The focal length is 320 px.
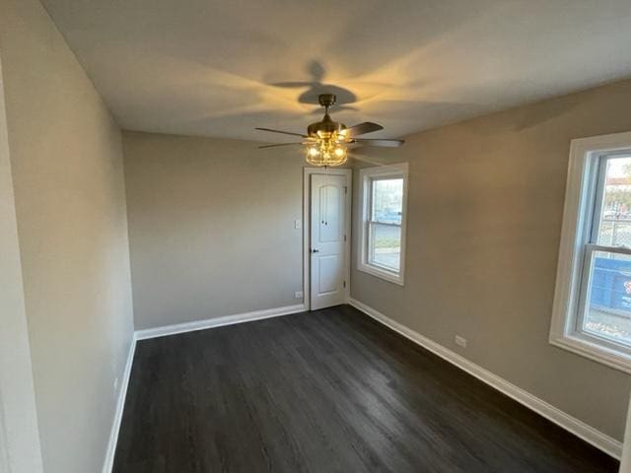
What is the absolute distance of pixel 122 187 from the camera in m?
3.41

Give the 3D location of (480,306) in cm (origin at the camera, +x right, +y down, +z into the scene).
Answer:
(155, 66, 300)

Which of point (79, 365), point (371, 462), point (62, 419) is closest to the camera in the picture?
point (62, 419)

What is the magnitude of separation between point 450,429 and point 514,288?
1.25 meters

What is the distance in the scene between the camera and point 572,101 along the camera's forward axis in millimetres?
2260

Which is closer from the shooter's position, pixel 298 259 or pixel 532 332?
pixel 532 332

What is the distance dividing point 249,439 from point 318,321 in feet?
7.18

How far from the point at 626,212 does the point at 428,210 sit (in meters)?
1.64

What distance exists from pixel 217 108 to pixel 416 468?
3.00 meters

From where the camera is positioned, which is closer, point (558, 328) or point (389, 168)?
point (558, 328)

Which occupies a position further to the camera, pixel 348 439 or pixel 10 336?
pixel 348 439

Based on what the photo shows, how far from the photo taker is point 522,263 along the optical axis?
104 inches

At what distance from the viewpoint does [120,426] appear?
2396mm

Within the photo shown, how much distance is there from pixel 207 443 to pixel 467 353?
2.46 meters

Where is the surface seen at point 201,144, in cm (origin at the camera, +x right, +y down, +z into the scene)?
(-137, -111, 386)

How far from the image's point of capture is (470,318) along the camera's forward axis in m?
3.11

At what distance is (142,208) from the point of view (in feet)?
12.0

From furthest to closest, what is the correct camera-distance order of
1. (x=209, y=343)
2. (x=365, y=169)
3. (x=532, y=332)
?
(x=365, y=169) > (x=209, y=343) > (x=532, y=332)

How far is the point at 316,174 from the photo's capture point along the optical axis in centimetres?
460

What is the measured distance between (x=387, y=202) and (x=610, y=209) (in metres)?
2.39

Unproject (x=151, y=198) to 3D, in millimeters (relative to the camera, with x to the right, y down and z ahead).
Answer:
(-1891, -437, 3691)

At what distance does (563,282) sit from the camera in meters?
2.36

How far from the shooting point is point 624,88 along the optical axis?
6.58 feet
